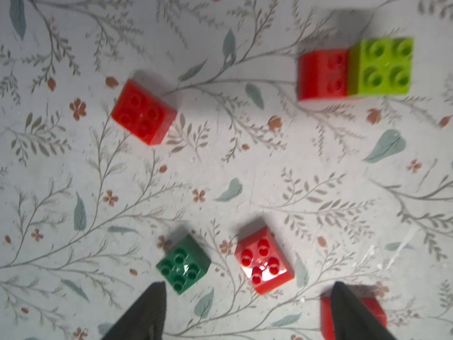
<question>If this photo were flipped vertically, top to bottom, would the lone red square brick located at (x=144, y=112) be on the left or right side of the lime green square plastic brick located at (x=382, y=67)?</question>
<answer>Left</answer>
<question>With the camera held level facing south, which way from centre lies the lone red square brick located at (x=144, y=112), west or east?</question>
<answer>East</answer>
<question>Imagine arms parked at each side of the frame. Which arm, left or right, would need to stretch more to reach the lime green square plastic brick located at (x=382, y=67)?</question>
<answer>Left</answer>
